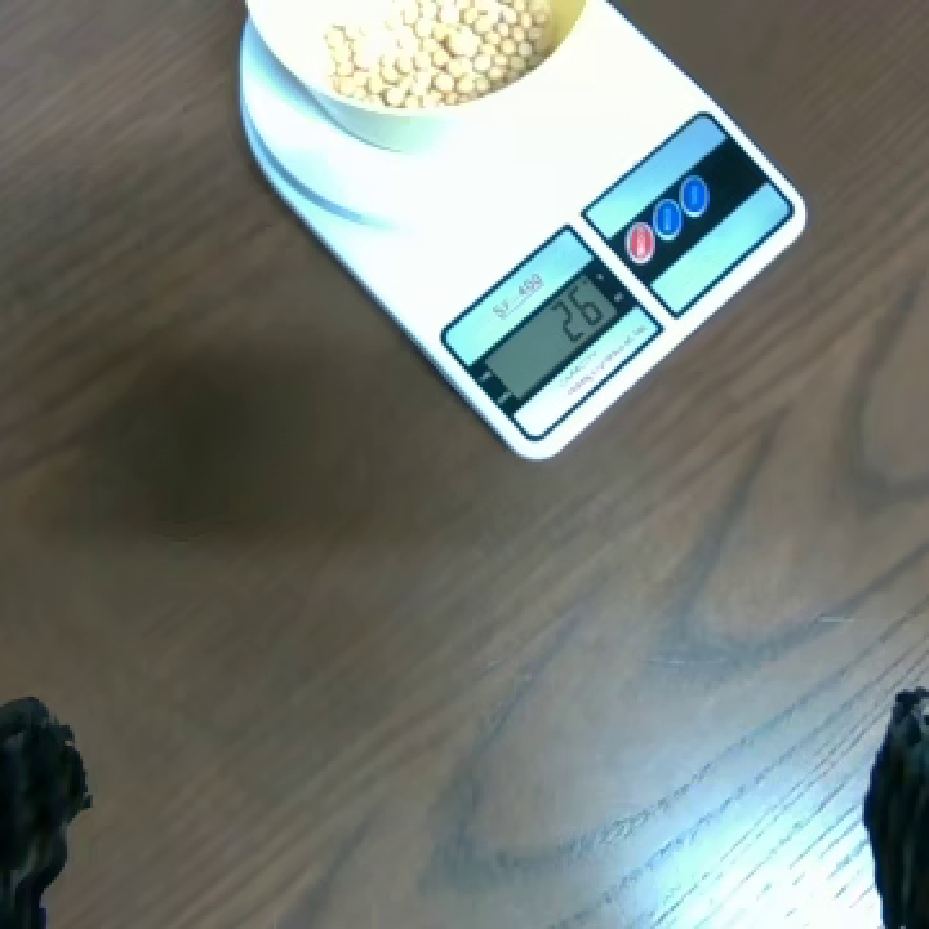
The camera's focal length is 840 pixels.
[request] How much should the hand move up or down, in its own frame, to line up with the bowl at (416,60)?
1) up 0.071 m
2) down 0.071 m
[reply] 1
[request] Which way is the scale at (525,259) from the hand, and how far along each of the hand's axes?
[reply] Right 0.018 m, then up 0.002 m, then forward 0.251 m.
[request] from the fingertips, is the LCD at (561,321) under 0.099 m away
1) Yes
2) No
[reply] 2
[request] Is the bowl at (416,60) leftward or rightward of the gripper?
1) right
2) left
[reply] 2
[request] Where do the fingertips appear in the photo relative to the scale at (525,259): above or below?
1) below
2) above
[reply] 1
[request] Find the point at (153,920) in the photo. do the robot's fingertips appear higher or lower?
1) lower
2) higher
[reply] 2
